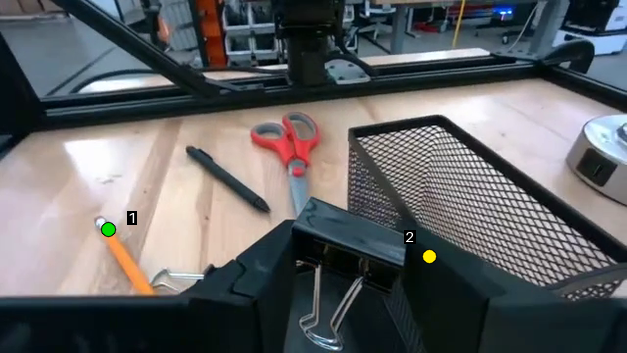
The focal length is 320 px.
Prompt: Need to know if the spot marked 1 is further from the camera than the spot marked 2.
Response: Yes

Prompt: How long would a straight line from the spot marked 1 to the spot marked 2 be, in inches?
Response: Roughly 9.7 inches

